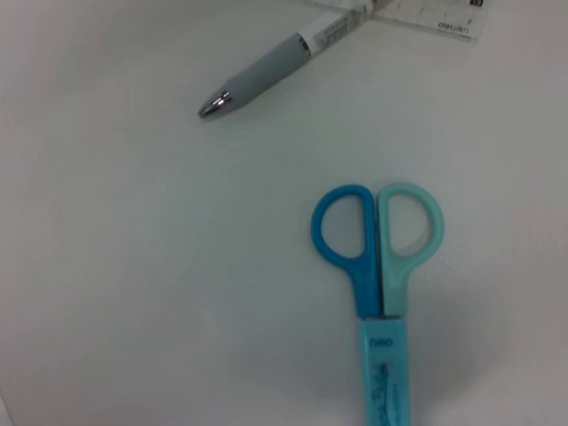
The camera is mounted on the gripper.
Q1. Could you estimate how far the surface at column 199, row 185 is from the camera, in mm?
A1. Maybe 232 mm.

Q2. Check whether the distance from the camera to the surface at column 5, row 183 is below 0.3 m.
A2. Yes.

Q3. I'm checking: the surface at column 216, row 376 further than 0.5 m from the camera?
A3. No.

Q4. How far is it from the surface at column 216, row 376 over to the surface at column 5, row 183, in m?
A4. Estimated: 0.128 m.

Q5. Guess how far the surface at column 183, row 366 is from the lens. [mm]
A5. Somewhere near 217 mm.

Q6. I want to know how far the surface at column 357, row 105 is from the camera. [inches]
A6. 9.1 in from the camera.

